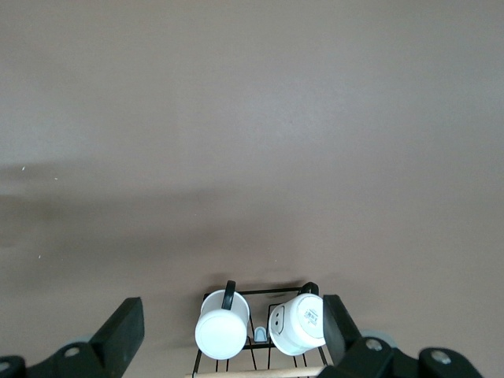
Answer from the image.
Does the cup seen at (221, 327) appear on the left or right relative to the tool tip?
Left for the cup seen at (221, 327).

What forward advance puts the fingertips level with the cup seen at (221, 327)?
That'd be 327 millimeters.

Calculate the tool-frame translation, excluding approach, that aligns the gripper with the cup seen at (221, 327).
You'd move 41 millimeters left and 211 millimeters down.

